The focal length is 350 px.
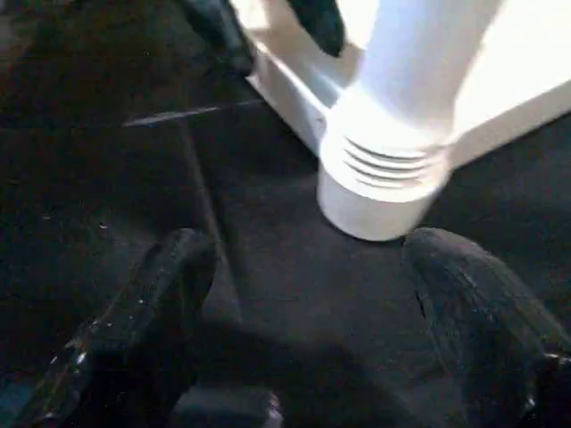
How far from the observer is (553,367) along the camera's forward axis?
0.179 ft

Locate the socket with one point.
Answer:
(384, 187)
